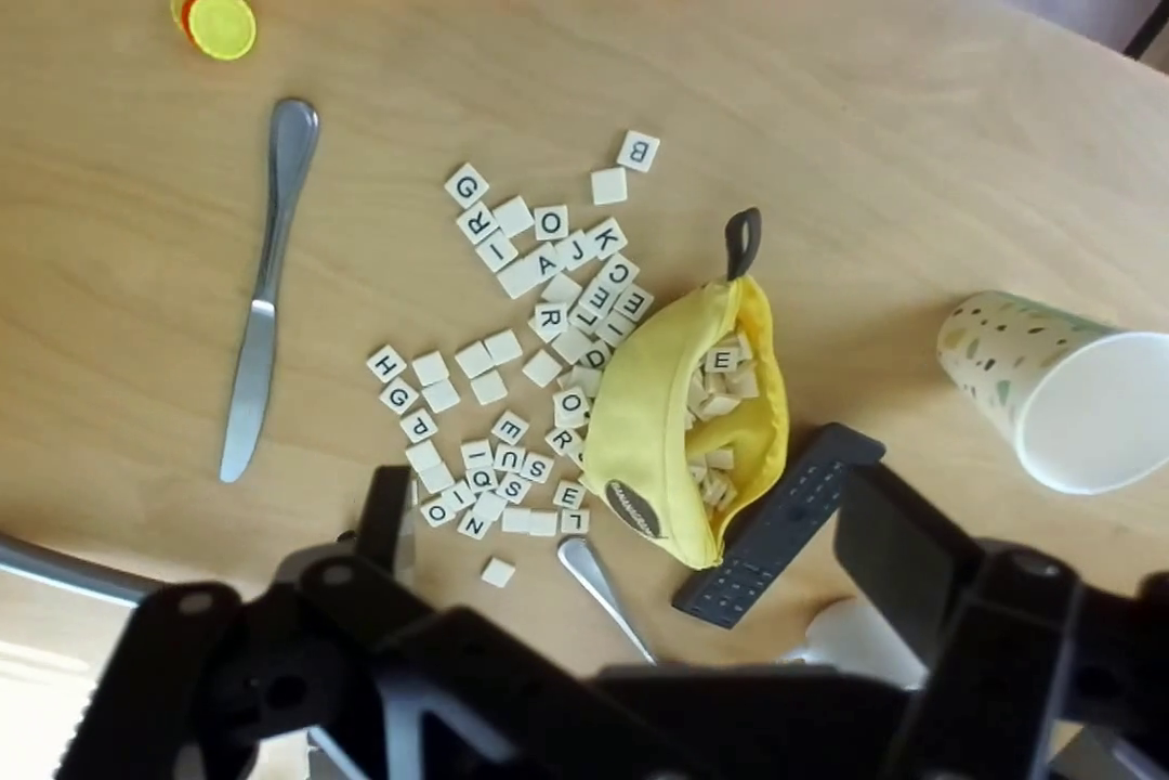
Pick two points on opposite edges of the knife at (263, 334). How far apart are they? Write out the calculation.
True span ≈ 23.9 cm
Endpoints: (244, 471), (298, 99)
Apparent span = √((298 − 244)² + (471 − 99)²) = 376 px
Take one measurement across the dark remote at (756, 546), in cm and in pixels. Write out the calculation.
True span ≈ 17.0 cm
Endpoints: (695, 617), (858, 431)
Apparent span = √((858 − 695)² + (617 − 431)²) = 247 px
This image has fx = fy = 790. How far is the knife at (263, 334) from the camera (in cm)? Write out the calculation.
Depth = focal length × true span / apparent span = 790 × 23.9 / 376 = 50.2 cm
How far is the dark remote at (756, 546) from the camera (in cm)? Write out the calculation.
Depth = focal length × true span / apparent span = 790 × 17.0 / 247 = 54.4 cm
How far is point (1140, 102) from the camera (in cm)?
42.9
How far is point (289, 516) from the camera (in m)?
0.55
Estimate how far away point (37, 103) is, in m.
0.44
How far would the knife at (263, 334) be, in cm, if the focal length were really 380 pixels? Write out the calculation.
Depth = focal length × true span / apparent span = 380 × 23.9 / 376 = 24.2 cm
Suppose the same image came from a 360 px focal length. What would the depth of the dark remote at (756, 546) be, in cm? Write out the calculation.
Depth = focal length × true span / apparent span = 360 × 17.0 / 247 = 24.8 cm
